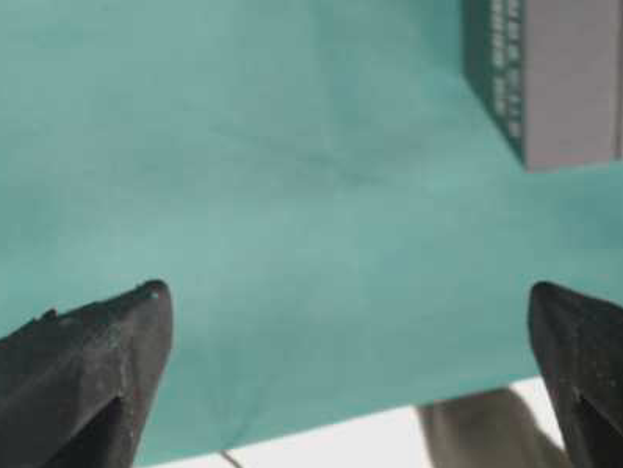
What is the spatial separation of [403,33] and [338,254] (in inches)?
4.00

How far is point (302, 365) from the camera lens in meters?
0.466

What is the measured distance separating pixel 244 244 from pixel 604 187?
0.162 m

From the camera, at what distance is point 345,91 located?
0.402 meters

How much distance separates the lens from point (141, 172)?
40.6 cm

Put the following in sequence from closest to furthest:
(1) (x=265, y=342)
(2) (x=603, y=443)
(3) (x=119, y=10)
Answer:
(2) (x=603, y=443), (3) (x=119, y=10), (1) (x=265, y=342)

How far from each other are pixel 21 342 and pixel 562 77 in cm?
22.8

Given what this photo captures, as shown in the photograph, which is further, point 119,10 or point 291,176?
point 291,176

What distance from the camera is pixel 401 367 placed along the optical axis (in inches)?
18.64

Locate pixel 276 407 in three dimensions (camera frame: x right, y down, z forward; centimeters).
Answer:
(-1.7, 8.3, 47.5)

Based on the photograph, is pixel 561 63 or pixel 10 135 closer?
pixel 561 63

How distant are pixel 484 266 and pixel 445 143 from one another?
6.7 centimetres

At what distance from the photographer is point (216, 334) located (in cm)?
45.0

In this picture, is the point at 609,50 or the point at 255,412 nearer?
the point at 609,50

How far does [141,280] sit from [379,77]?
13.4cm

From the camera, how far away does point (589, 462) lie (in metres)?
0.136

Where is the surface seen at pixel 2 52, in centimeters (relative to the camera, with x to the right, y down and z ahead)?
(-11.4, -6.7, 37.4)

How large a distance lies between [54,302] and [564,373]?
32.1 centimetres

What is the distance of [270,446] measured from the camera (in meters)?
0.485

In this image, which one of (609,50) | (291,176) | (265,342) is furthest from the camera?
(265,342)

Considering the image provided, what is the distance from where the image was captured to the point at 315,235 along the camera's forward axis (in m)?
0.433

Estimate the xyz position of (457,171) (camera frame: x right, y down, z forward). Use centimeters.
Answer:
(6.3, -2.7, 42.7)

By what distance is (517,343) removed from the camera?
1.557 ft
